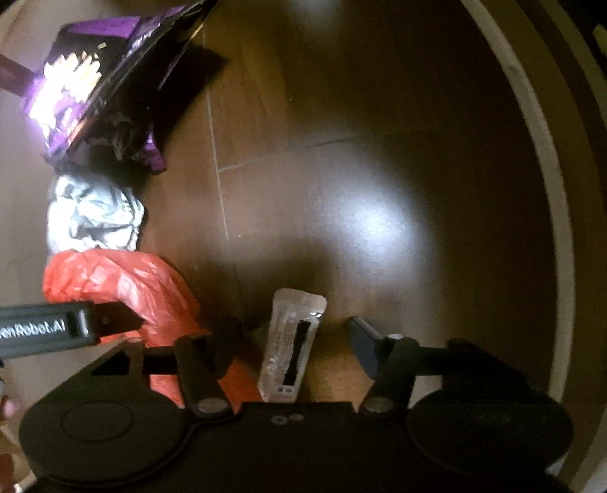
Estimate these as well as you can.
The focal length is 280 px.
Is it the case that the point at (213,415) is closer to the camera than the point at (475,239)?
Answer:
Yes.
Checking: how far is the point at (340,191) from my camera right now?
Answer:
15.0 cm.
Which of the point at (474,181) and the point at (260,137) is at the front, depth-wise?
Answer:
The point at (474,181).
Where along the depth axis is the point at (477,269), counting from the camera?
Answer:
13.6 cm.
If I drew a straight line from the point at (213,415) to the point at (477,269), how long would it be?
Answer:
14.9 cm.
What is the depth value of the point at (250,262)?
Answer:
16.5 cm.
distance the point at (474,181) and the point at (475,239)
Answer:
3.3 cm.
